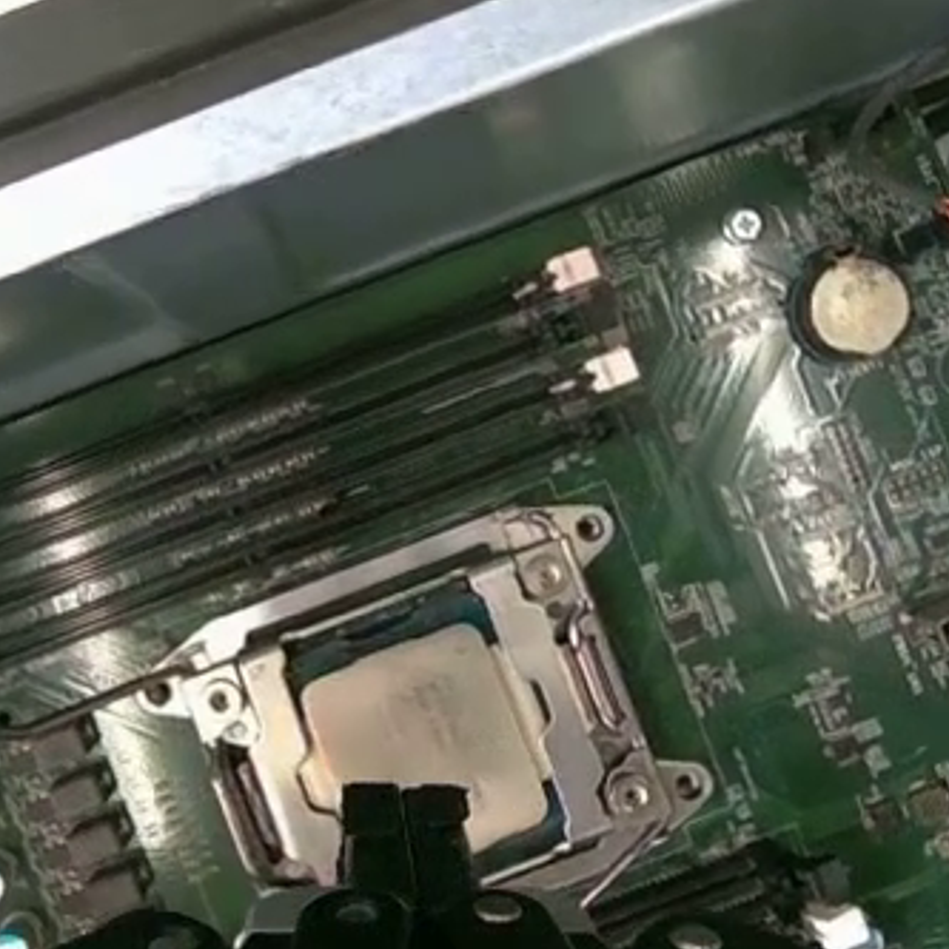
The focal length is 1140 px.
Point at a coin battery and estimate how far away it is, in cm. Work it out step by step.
Location: (850, 303)
Opposite edges: (785, 304), (910, 304)
Size in pixels = 910 - 785 = 125 px
Real size ~ 2.4 cm
Distance = focal length * real size / size in pixels = 1140 * 2.4 / 125 = 21.9 cm
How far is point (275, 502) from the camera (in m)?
0.231
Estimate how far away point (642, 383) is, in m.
0.230
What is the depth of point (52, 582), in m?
0.231
